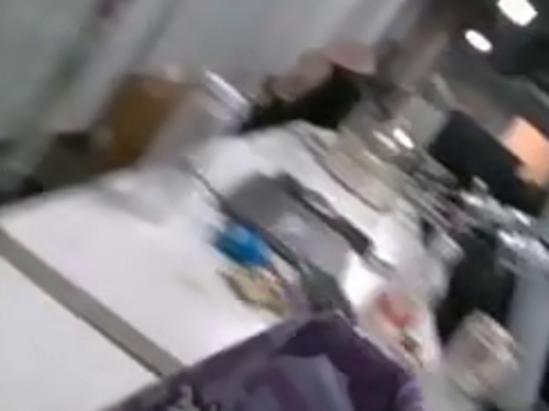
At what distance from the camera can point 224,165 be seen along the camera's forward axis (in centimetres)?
152.0

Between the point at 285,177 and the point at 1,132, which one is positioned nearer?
the point at 285,177

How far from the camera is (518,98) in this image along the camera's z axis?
6.951 m

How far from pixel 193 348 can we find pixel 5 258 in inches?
7.52

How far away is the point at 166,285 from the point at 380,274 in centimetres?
80.7

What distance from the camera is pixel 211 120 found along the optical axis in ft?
3.098

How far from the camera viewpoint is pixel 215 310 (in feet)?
2.842

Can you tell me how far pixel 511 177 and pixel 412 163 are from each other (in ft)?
7.133

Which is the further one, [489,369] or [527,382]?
[527,382]

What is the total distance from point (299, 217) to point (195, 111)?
575 millimetres

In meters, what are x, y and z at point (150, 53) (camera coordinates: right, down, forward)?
(-0.486, -0.603, 3.179)

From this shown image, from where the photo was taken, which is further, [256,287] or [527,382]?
[527,382]

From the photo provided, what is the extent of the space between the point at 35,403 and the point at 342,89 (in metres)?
4.646

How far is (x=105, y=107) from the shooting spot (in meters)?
3.267

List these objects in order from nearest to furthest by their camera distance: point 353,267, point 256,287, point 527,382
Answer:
point 256,287 → point 353,267 → point 527,382

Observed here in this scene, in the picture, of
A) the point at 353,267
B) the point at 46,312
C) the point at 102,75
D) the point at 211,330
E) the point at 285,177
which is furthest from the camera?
the point at 102,75

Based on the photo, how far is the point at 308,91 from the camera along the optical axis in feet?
16.673

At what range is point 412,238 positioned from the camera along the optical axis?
90.72 inches

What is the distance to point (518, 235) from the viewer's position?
215.8 cm

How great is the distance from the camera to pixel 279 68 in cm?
530.8

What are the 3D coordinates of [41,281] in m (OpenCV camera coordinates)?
(-0.211, 0.071, 0.713)

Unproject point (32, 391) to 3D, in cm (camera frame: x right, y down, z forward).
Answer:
(-16.9, 13.2, 53.8)

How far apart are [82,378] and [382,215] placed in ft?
5.949
